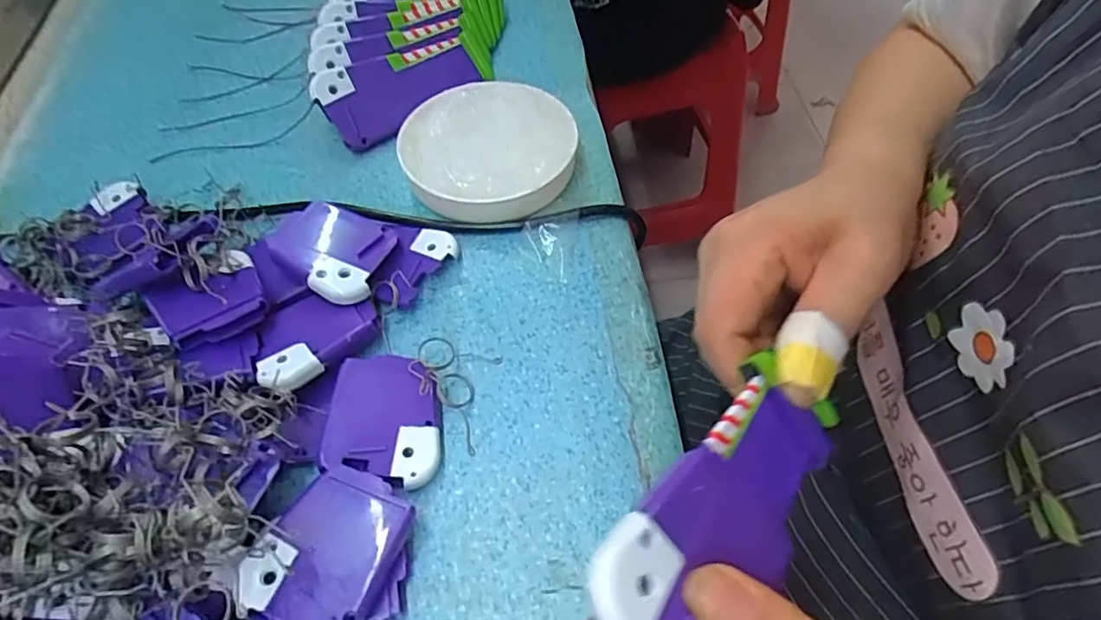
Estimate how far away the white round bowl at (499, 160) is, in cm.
36.3
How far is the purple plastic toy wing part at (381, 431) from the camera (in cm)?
27.5
